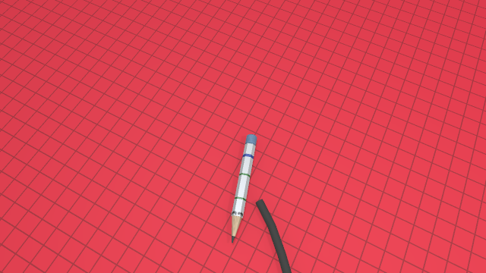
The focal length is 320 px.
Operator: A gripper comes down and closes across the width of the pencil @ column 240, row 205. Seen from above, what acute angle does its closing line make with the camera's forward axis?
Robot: 80 deg.
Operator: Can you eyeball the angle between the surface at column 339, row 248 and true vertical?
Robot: 90 deg.
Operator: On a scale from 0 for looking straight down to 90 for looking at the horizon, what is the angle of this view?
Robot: 25 deg.
